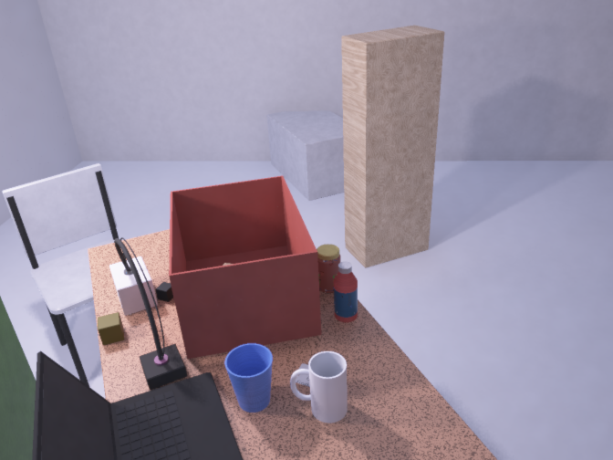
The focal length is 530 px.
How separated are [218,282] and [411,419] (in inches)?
17.70

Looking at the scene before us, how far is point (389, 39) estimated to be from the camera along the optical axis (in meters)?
2.462

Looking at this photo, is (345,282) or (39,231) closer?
(345,282)

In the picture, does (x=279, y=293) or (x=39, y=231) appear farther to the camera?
(x=39, y=231)

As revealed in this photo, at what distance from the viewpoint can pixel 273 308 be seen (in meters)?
1.117

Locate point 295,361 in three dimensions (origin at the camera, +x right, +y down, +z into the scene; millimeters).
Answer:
(-25, 279, 1111)

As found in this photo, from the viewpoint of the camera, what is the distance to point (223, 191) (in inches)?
54.76

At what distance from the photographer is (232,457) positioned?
35.44 inches

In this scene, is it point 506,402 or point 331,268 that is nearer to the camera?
point 331,268

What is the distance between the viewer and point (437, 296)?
2784 millimetres

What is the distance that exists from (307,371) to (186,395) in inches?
10.19

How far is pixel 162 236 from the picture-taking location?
1.602m

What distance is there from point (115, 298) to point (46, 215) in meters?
1.201

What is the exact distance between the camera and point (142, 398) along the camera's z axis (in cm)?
102.4

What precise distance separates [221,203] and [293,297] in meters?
0.415

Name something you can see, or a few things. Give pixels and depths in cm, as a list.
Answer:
- mug [325,389]: 92.8 cm
- jar [327,266]: 126.7 cm
- cup [253,386]: 95.1 cm
- bottle [346,293]: 117.2 cm

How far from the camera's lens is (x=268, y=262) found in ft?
3.471

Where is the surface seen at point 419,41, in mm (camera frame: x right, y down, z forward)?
(534, -895, 2525)
